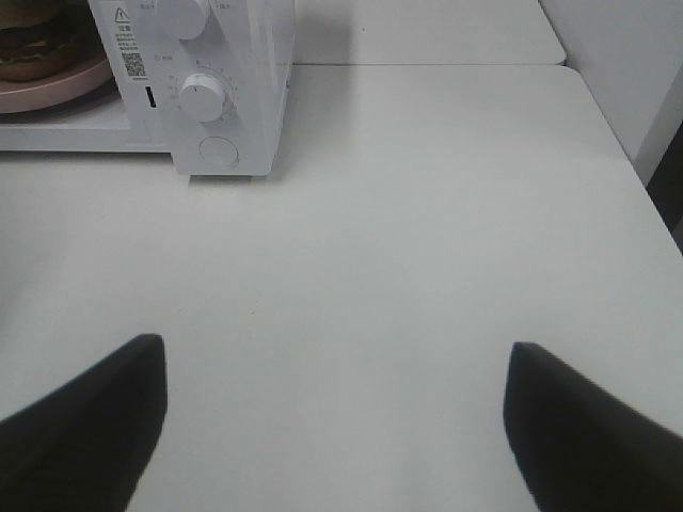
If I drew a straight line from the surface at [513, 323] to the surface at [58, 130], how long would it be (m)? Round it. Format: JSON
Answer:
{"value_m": 0.44}
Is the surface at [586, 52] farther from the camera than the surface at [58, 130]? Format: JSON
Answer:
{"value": true}
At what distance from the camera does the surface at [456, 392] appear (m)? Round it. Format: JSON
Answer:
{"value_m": 0.37}
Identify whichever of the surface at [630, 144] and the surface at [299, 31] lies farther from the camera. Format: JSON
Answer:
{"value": "surface at [299, 31]"}
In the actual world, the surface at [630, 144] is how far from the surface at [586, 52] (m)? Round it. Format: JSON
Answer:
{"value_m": 0.16}
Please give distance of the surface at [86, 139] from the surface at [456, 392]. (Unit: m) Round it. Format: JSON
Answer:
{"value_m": 0.40}
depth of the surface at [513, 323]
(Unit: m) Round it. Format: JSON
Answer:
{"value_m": 0.41}
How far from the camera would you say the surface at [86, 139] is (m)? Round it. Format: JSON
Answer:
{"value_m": 0.51}
